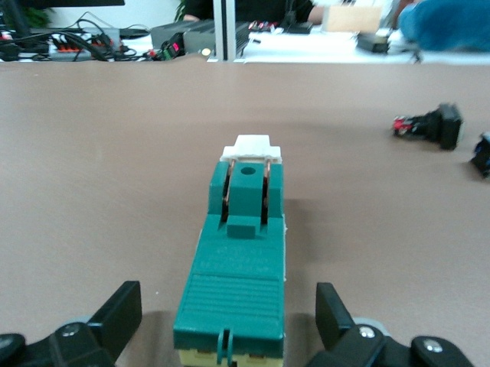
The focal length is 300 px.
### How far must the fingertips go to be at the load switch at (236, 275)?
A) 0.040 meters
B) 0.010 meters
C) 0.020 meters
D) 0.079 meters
A

